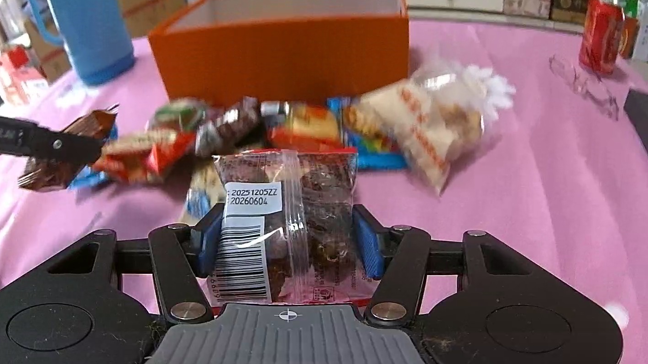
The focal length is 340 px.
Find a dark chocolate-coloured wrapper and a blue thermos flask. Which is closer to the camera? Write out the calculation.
Dark chocolate-coloured wrapper: pixel (233, 125), depth ≈ 28.4 cm
Blue thermos flask: pixel (77, 1), depth ≈ 46.6 cm
Compare the depths: 28.4 < 46.6
Answer: dark chocolate-coloured wrapper
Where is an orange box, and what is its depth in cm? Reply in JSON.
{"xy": [285, 47], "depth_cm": 32.8}
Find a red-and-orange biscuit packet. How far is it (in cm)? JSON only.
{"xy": [144, 157], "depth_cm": 29.1}
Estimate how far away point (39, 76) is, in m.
1.31
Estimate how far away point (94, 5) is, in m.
0.48
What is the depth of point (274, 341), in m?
0.05
